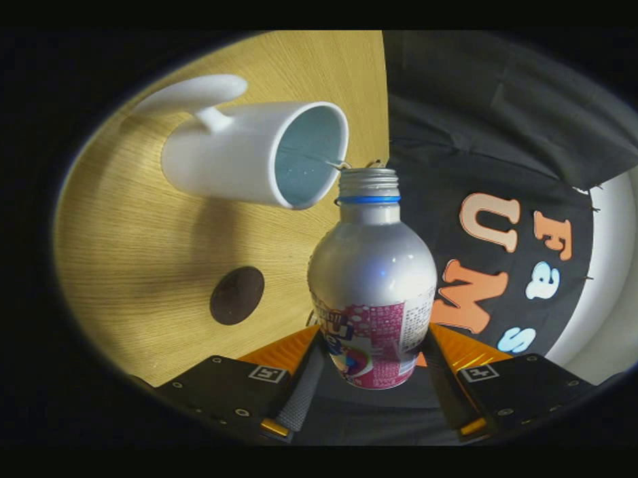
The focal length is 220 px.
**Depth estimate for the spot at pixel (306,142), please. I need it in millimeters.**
Roughly 123 mm from the viewpoint.

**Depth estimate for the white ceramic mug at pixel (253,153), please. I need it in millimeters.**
Roughly 76 mm from the viewpoint.

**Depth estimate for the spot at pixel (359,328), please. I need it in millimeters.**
Roughly 92 mm from the viewpoint.

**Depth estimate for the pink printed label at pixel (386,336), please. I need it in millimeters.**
Roughly 90 mm from the viewpoint.

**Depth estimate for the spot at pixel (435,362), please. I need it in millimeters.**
Roughly 85 mm from the viewpoint.

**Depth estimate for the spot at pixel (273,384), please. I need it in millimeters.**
Roughly 68 mm from the viewpoint.

